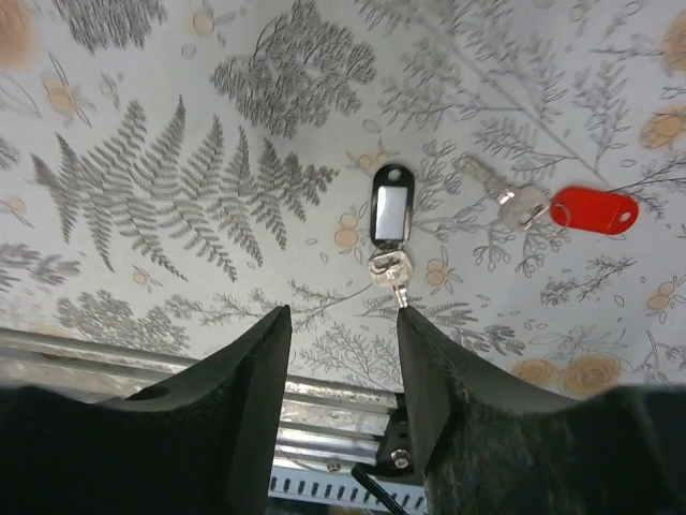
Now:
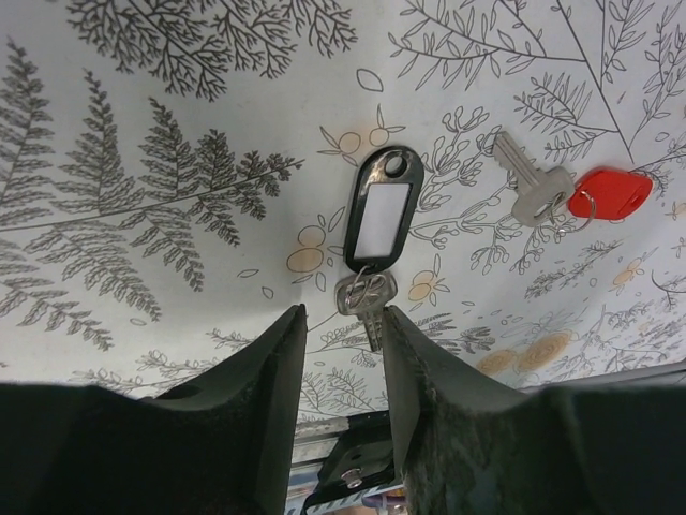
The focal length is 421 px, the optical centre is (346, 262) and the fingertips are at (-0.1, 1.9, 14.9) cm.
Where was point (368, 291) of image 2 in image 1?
[391, 268]
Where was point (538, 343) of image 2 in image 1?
[579, 363]
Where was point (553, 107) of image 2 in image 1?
[507, 140]
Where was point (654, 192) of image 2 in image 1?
[648, 213]
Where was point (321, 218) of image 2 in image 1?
[352, 209]
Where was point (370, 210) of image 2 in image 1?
[381, 205]
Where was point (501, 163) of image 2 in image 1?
[476, 179]
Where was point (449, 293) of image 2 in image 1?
[462, 283]
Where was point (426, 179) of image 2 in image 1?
[419, 187]
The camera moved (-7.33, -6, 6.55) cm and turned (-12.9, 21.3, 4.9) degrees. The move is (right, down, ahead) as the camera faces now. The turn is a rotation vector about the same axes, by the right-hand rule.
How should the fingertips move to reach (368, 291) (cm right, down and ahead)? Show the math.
Same point in image 1: (391, 268)
Lens distortion: small
Without the rotation = (391, 268) rotated by (12.9, -21.3, -4.9) degrees = (226, 172)
Parallax in x = 226 - 368 = -142 px
Pixels from centre = 226 - 346 = -120 px
Depth = (focal length × move right - pixels from centre × move ahead) / parallax = (421 × (-7.33) - (-120) × 6.55) / (-142) = (-3085.93 - (-786)) / (-142) = -2299.93 / (-142) = 16.2 cm
Right of the camera = (x - centre x) × depth / focal length = (368 - 346) × 16.2 / 421 = 0.8 cm
Down from the camera = (y - centre y) × depth / focal length = (291 - 262) × 16.2 / 421 = 1.1 cm
From the fingertips = (right, down, depth) - fingertips = (0.8, 1.1, 16.2) - (-0.1, 1.9, 14.9) = (0.9, -0.8, 1.3) cm
Is that point where the fingertips would close? maybe
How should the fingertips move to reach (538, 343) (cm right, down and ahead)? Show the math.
Same point in image 1: (579, 363)
Lens distortion: small
Without the rotation = (579, 363) rotated by (12.9, -21.3, -4.9) degrees = (402, 248)
Parallax in x = 402 - 538 = -136 px
Pixels from centre = 402 - 346 = 56 px
Depth = (focal length × move right - pixels from centre × move ahead) / parallax = (421 × (-7.33) - 56 × 6.55) / (-136) = (-3085.93 - 366.8) / (-136) = -3452.73 / (-136) = 25.4 cm
Right of the camera ≈ 11.7 cm
Down from the camera ≈ 5.0 cm
From the fingertips = (right, down, depth) - fingertips = (11.7, 5.0, 25.4) - (-0.1, 1.9, 14.9) = (11.8, 3.1, 10.5) cm
Is that point where the fingertips would close? no
